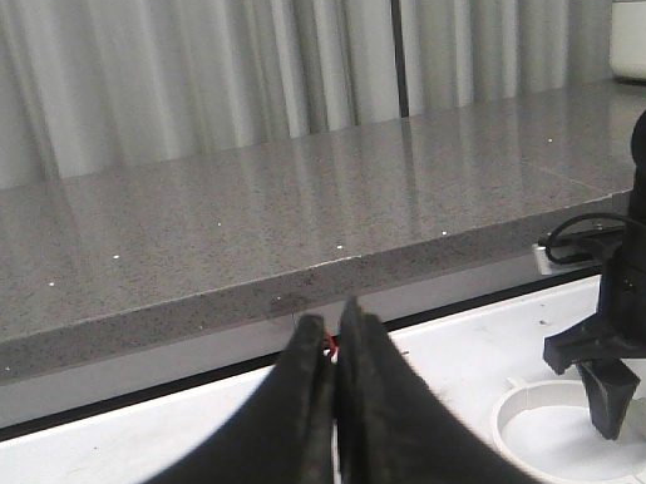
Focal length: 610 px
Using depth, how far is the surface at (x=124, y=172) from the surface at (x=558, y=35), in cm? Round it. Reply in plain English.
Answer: In the real scene, the surface at (x=124, y=172) and the surface at (x=558, y=35) are separated by 95 centimetres, point to point.
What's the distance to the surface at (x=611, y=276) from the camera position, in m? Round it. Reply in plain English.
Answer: From where the picture was taken, the surface at (x=611, y=276) is about 0.42 metres away.
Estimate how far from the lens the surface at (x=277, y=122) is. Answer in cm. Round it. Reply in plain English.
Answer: The surface at (x=277, y=122) is at a depth of 124 centimetres.
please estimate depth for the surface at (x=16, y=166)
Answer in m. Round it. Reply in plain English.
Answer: The surface at (x=16, y=166) appears at a camera distance of 1.13 metres.
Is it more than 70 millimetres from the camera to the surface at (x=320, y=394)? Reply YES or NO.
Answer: YES
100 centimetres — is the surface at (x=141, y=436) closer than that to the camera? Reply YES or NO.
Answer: YES
